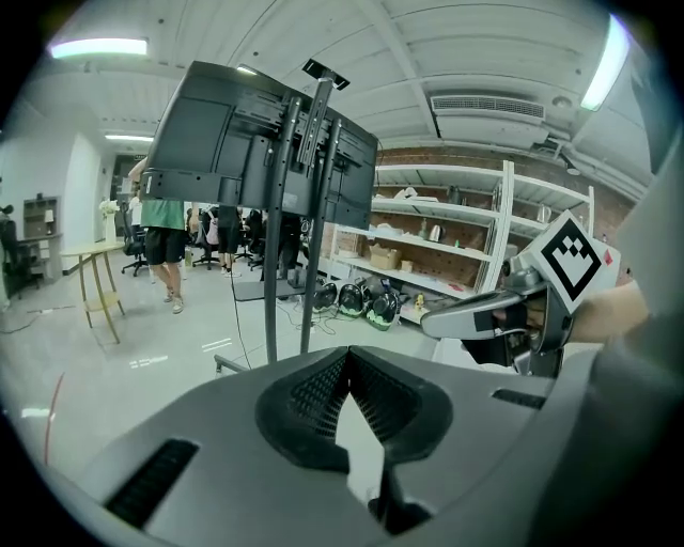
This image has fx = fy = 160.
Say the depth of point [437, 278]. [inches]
82.8 inches
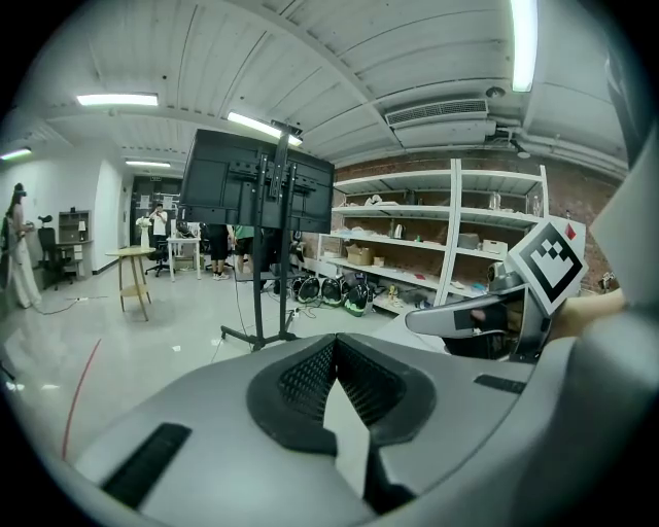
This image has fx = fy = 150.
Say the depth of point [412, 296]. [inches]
83.8 inches
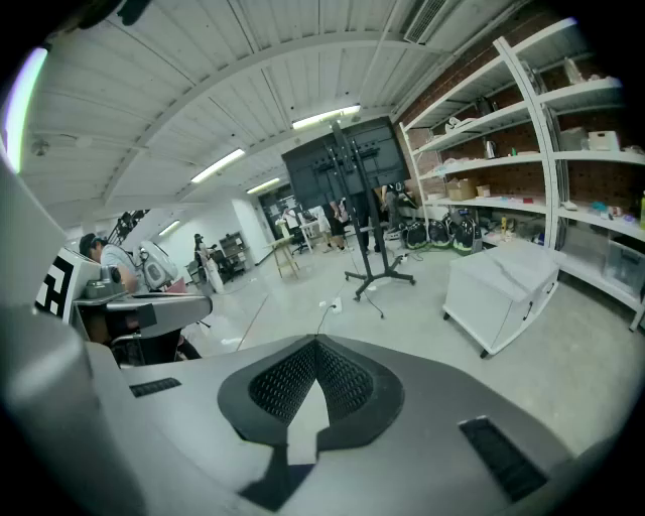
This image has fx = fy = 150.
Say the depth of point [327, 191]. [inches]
58.7 inches
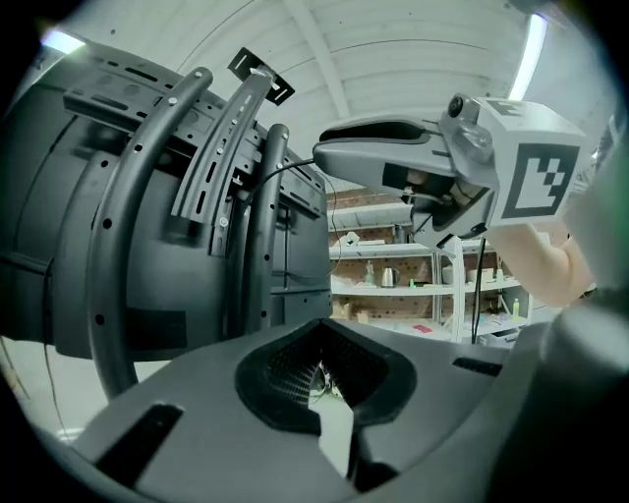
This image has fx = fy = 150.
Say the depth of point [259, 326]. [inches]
8.4 inches
